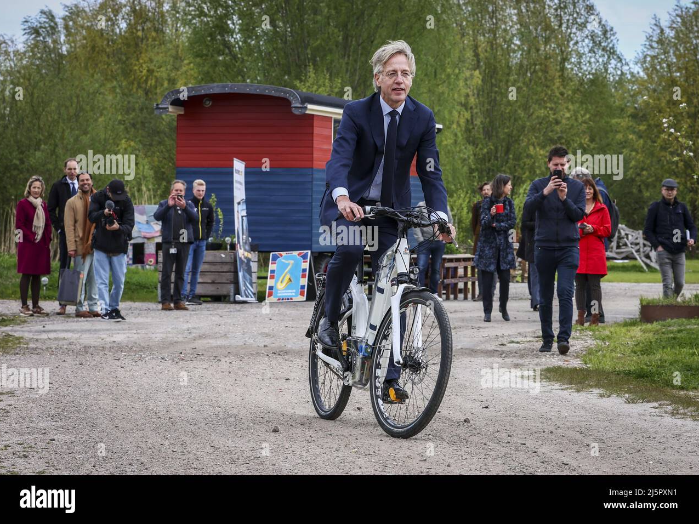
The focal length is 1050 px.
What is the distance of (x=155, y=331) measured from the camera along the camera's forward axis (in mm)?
13326

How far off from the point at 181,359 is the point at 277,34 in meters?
27.1

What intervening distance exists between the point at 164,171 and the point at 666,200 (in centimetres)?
2964

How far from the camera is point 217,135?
22.1 metres

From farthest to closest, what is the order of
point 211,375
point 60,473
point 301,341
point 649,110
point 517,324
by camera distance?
point 649,110
point 517,324
point 301,341
point 211,375
point 60,473

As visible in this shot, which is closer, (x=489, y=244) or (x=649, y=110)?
(x=489, y=244)

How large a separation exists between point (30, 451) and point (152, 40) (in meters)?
44.2

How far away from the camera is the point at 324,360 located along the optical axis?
22.7 ft

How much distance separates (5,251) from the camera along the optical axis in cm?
2912

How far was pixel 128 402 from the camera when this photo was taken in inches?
306

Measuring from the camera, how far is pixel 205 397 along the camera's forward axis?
8023mm

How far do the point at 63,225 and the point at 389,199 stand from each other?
10.4 meters

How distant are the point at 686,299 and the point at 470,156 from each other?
105 feet

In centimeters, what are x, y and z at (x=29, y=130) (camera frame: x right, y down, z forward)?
(-953, -391, 3132)

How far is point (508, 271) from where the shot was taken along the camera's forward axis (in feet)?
53.0

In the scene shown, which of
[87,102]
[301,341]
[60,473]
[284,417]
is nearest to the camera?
[60,473]

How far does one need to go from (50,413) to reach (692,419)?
4363 mm

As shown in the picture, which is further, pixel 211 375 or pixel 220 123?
pixel 220 123

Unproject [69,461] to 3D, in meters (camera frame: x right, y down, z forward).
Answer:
(-1.48, 1.06, 5.56)

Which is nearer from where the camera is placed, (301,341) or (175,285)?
(301,341)

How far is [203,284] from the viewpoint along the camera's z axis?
20.0m

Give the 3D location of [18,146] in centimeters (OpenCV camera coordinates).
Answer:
(-985, -345, 3129)

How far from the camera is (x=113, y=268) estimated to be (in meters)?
15.0
